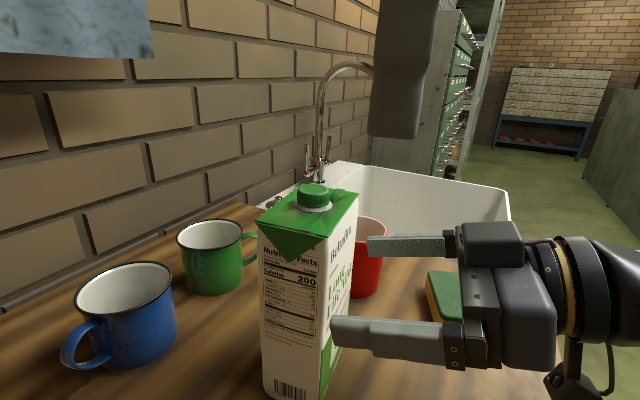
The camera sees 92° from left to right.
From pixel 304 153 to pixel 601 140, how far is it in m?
4.442

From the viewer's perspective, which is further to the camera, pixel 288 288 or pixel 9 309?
pixel 9 309

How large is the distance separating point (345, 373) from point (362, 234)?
0.649 feet

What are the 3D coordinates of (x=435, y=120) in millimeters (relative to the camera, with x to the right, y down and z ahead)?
(522, -359, 1396)

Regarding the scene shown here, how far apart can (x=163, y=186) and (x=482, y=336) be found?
0.542 meters

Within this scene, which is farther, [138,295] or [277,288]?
[138,295]

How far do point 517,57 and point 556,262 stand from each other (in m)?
6.229

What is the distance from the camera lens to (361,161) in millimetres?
1517

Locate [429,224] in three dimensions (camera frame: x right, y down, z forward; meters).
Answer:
(0.403, 0.090, 1.136)

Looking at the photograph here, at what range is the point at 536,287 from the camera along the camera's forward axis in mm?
183

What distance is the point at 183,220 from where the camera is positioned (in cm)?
61.4

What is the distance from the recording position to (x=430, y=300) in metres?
0.421

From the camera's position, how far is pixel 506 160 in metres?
4.746

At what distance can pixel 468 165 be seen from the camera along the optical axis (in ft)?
14.435

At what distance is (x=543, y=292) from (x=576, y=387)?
0.101 meters

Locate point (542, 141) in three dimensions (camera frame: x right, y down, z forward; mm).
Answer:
(3760, -989, 5220)

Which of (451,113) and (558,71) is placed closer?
(451,113)

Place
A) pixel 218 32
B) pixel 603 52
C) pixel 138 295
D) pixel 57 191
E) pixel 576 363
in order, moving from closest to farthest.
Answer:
pixel 576 363 → pixel 138 295 → pixel 57 191 → pixel 218 32 → pixel 603 52

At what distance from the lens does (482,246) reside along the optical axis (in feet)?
0.675

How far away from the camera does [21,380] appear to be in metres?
0.307

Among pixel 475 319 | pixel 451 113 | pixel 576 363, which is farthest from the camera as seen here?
pixel 451 113

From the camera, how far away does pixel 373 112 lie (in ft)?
0.422

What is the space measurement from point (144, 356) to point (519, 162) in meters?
5.445
